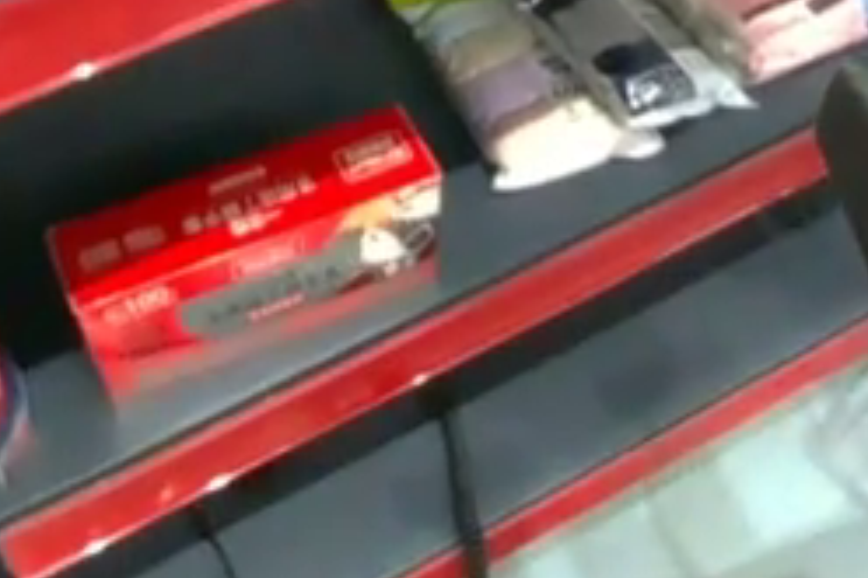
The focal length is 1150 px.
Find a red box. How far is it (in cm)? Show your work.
Pixel: (243, 250)
Edge pixels: (75, 313), (439, 185)
Apparent size = √((439 − 75)² + (313 − 185)²) = 386 px
True size ≈ 23.2 cm
Distance from the camera = focal length × true size ÷ apparent size = 1150 × 23.2 ÷ 386 = 69.1 cm
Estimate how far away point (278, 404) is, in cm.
73.8
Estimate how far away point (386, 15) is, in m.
0.93
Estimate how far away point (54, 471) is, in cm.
71.1
